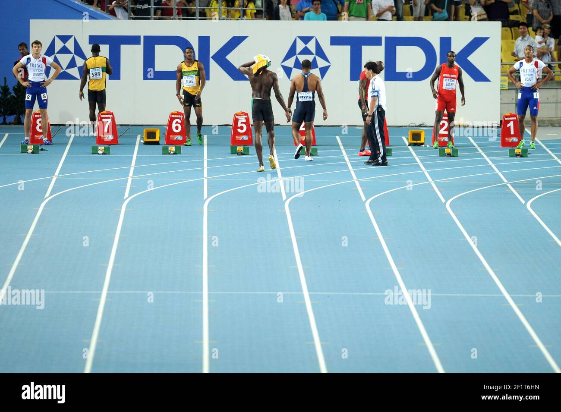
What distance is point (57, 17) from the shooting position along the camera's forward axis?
73.6 feet

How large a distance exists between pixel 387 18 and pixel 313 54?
2.62 metres

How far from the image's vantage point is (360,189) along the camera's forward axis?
13688mm

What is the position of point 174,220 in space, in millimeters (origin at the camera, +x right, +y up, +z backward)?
(-1349, -181, -11516)

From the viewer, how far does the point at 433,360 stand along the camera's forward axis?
24.2ft

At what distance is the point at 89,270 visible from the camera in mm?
9562

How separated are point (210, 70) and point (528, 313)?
14567mm

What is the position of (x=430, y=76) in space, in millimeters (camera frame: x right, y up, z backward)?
(3656, 3156, -22047)

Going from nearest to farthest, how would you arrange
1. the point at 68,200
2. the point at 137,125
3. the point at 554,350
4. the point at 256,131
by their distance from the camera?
the point at 554,350 → the point at 68,200 → the point at 256,131 → the point at 137,125

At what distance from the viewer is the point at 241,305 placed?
8.62 meters

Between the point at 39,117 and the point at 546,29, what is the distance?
1362cm

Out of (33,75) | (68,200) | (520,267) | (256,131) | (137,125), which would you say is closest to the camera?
(520,267)

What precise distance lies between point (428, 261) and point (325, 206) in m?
2.57

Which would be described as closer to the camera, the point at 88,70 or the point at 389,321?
the point at 389,321

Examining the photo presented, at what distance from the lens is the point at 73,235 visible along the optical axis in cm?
1077

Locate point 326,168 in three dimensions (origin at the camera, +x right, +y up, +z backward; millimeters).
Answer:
(807, 667, -15875)

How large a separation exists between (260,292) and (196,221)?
2.72 m

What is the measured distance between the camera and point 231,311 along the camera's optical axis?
8469 mm

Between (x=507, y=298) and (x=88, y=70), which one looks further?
(x=88, y=70)

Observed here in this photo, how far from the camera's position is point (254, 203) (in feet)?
40.9

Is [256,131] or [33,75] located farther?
[33,75]

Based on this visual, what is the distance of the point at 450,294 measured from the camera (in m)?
9.02
